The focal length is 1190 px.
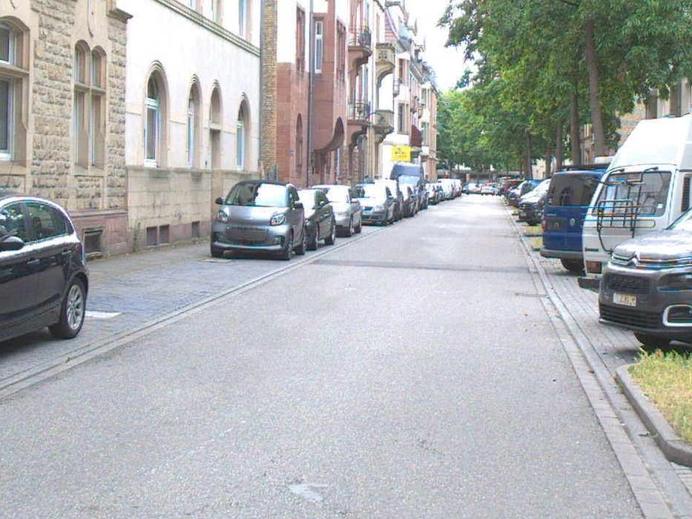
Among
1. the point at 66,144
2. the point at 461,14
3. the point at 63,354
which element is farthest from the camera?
the point at 461,14

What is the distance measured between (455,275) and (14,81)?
28.5ft

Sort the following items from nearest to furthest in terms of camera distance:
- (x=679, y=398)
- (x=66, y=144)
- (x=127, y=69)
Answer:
(x=679, y=398), (x=66, y=144), (x=127, y=69)

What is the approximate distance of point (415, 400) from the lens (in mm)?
9218

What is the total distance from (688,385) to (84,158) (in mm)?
15127

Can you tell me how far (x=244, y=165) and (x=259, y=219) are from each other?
12.0 metres

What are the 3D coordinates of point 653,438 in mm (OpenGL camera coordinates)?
(2005, -1112, -7787)

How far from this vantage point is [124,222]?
23557 mm

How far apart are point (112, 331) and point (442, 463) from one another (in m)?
6.80

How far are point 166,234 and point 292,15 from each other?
17.8 meters

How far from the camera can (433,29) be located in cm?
2995

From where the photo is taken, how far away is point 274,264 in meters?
23.8

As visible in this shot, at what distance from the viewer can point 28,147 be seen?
18.8 metres

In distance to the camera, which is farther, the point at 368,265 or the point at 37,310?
the point at 368,265

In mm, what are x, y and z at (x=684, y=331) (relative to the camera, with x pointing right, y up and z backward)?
(3111, -629, -10923)

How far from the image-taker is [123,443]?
7560 millimetres

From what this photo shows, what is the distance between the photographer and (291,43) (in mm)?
42846

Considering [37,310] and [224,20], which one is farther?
[224,20]

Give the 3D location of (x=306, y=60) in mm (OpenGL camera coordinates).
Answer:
(-1549, 7429, -46191)

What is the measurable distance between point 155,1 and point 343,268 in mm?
7169

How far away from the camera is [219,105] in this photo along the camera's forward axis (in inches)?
1261

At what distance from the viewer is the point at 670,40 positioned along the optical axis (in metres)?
30.1
